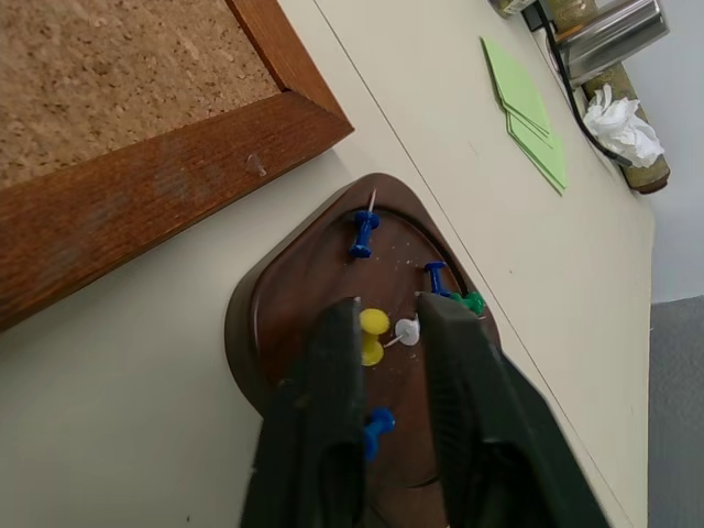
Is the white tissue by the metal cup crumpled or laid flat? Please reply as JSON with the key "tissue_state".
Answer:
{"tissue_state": "crumpled"}
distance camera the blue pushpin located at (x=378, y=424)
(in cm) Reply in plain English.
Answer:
Roughly 11.2 cm from the viewpoint.
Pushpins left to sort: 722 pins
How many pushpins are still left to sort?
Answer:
There are 722 pins left to sort.
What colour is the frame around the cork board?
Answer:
The frame around the cork board is reddish brown.
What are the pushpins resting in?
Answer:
The pushpins are resting in a dark brown tray with rounded corners.
